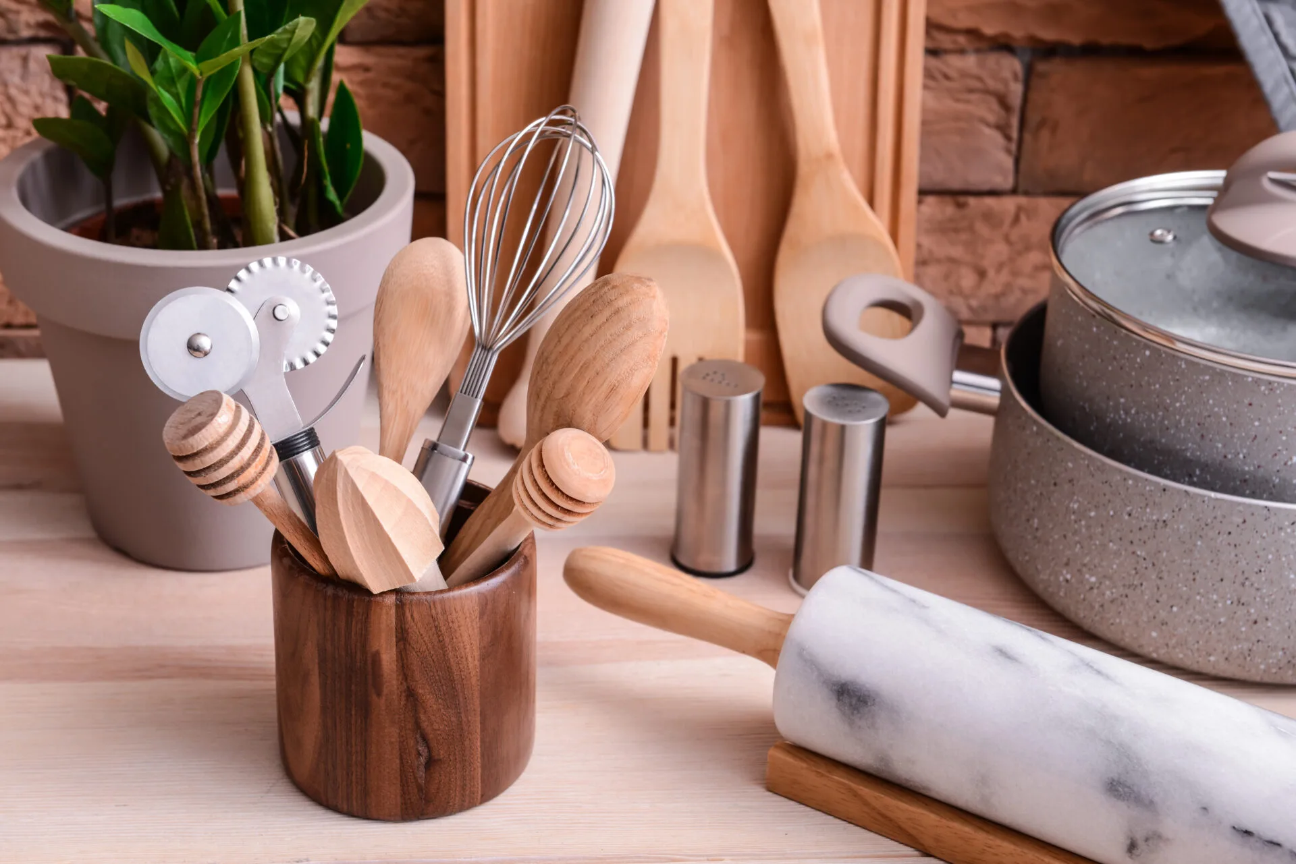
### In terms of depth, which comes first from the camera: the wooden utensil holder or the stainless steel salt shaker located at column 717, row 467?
the wooden utensil holder

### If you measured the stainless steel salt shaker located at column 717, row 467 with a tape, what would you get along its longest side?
4.0 in

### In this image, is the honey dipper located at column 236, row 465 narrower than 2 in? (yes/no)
yes

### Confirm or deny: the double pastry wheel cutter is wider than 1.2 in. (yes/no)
yes

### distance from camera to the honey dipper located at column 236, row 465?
26.3 in

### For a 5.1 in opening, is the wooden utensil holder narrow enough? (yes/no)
yes

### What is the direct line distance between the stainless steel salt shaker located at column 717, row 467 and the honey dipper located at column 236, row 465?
12.0 in

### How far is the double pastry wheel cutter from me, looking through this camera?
27.6 in

